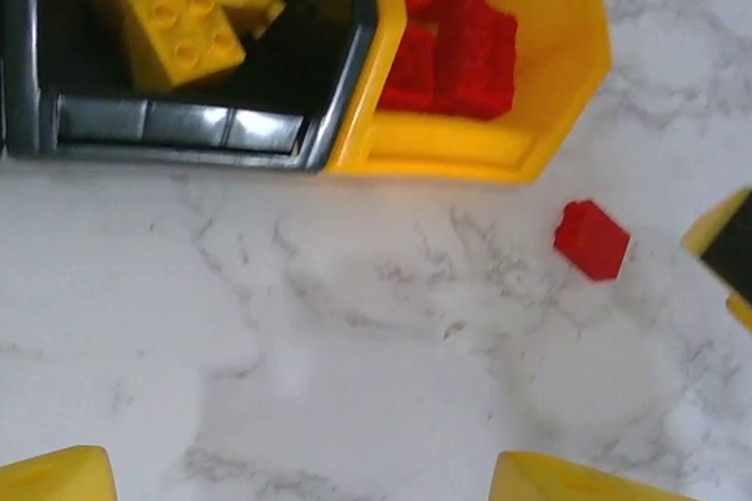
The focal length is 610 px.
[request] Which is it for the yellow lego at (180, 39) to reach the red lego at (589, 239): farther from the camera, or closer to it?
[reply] Farther
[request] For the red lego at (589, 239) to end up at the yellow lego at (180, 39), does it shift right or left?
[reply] Left
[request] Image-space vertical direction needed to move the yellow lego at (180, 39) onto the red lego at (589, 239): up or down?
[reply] Down
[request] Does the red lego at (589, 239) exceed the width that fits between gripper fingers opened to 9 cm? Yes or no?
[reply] No
